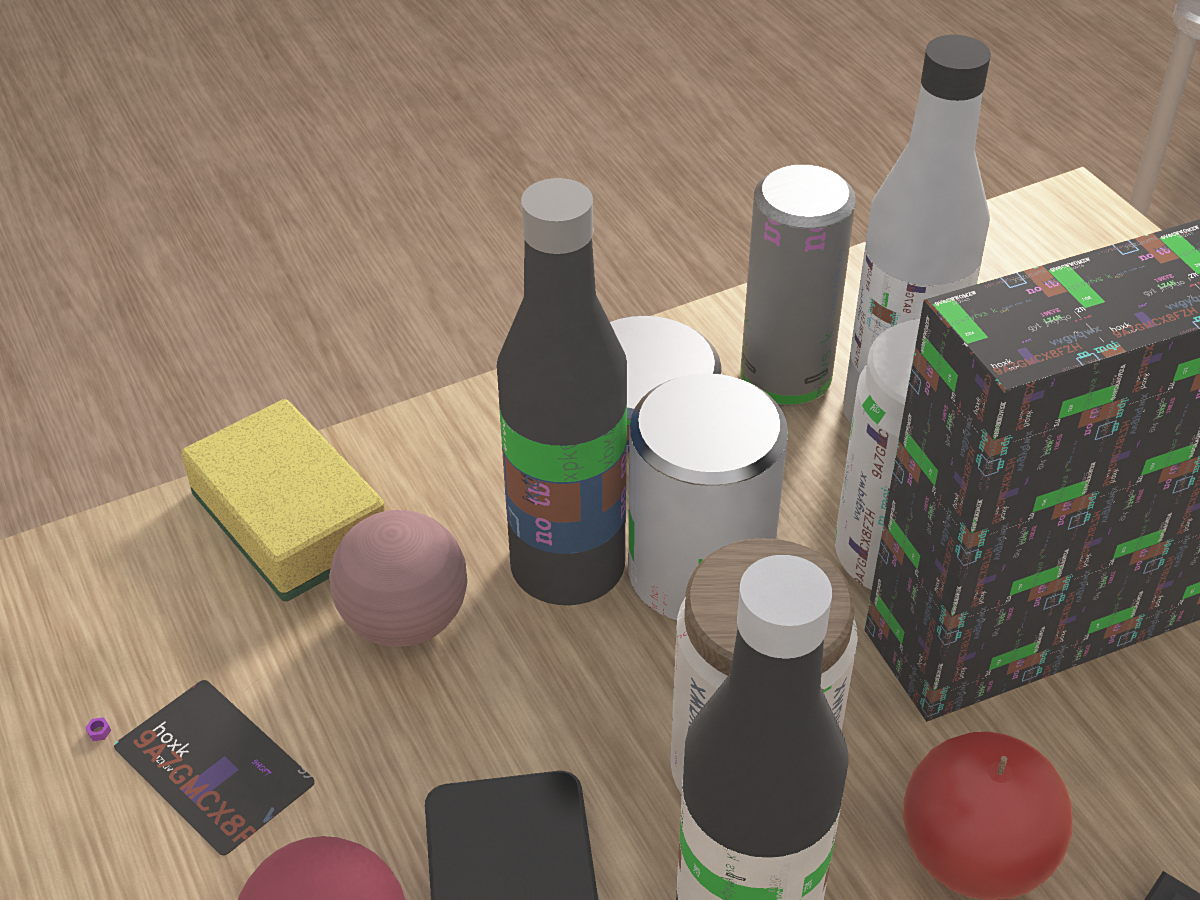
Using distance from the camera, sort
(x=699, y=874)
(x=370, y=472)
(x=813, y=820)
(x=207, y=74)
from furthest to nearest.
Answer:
(x=207, y=74) → (x=370, y=472) → (x=699, y=874) → (x=813, y=820)

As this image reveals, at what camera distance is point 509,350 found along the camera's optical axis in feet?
2.371

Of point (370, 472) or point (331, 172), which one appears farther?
point (331, 172)

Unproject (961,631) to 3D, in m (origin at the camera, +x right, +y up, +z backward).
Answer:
(0.162, -0.081, -0.720)

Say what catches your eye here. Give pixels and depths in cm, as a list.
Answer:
- ball (398,578): 75.3 cm
- sponge (280,495): 82.5 cm

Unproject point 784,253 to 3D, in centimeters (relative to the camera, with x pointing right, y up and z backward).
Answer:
(9.6, 10.2, -83.8)

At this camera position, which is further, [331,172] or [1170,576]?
[331,172]

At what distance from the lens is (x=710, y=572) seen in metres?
0.669

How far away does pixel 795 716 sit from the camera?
1.802 ft

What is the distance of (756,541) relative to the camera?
26.81 inches

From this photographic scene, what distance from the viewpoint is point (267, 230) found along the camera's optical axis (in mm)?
2452

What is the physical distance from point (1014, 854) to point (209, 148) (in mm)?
2203

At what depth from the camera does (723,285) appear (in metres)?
2.354

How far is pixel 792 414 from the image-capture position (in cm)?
91.3

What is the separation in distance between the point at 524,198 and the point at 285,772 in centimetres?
28.9

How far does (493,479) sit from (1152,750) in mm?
363

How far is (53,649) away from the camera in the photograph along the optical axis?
79.8 centimetres

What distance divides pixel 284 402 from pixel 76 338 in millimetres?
1523
